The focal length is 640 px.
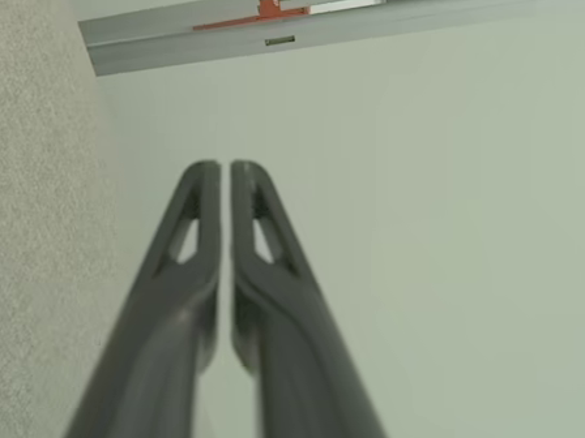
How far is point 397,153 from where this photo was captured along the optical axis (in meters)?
0.82

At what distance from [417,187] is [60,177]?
600 millimetres

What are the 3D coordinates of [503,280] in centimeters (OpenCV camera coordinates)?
(29.1, 8.4, 95.2)

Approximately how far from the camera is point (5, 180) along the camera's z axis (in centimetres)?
26.9

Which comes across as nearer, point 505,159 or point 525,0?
point 525,0

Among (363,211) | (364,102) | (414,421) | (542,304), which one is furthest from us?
(414,421)

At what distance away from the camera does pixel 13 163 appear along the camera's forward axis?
278 mm

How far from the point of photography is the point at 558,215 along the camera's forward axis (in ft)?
2.91

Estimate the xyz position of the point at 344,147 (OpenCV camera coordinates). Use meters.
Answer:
(0.064, -0.091, 0.818)

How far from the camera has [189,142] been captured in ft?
2.65

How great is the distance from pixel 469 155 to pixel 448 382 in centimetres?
41.6

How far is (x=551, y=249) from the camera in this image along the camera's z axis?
0.92m

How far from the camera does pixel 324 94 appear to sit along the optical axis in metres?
0.77

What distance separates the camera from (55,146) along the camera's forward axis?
0.33 metres

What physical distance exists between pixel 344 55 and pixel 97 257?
0.47m

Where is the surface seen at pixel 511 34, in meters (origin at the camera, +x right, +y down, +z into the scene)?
(0.245, -0.209, 0.735)

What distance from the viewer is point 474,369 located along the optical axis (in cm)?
105.6

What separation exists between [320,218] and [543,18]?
0.36 metres

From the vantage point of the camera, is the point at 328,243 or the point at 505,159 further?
the point at 328,243

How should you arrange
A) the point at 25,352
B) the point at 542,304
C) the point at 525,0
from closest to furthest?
the point at 25,352, the point at 525,0, the point at 542,304

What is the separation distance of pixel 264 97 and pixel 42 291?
0.52 meters

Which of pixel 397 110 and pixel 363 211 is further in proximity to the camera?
pixel 363 211

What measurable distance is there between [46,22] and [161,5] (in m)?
0.40
